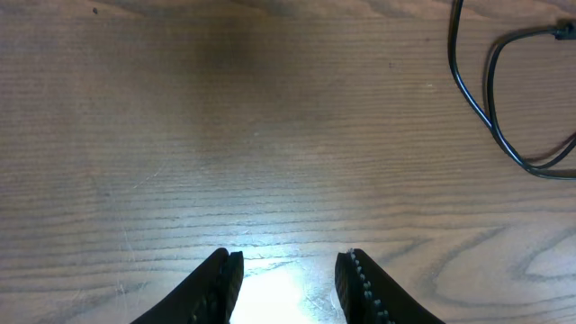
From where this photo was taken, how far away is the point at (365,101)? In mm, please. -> 226
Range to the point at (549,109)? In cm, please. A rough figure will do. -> 26
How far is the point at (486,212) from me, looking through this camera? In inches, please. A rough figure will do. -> 10
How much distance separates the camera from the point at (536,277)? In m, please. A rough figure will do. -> 0.28
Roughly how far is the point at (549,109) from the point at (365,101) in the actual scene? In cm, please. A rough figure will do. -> 18
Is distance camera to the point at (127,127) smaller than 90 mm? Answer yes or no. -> No
